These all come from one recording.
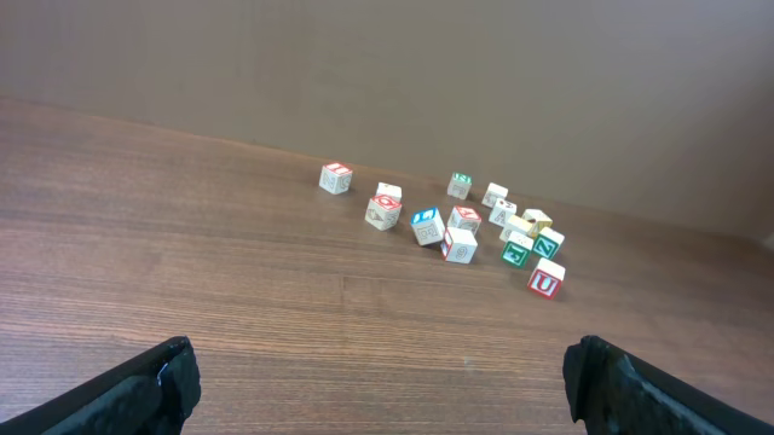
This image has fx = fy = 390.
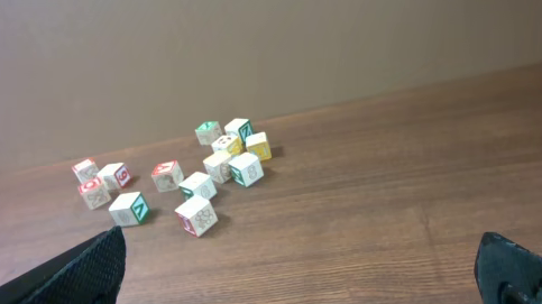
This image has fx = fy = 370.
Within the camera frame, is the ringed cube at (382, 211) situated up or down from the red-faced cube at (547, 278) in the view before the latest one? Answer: up
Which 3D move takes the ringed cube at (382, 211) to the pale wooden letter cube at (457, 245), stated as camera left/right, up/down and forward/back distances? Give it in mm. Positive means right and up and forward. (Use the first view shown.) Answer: (+85, -39, -25)
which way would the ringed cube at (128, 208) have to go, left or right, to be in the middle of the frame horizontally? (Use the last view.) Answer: right
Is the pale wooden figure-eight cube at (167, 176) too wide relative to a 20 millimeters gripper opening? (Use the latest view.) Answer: Yes.
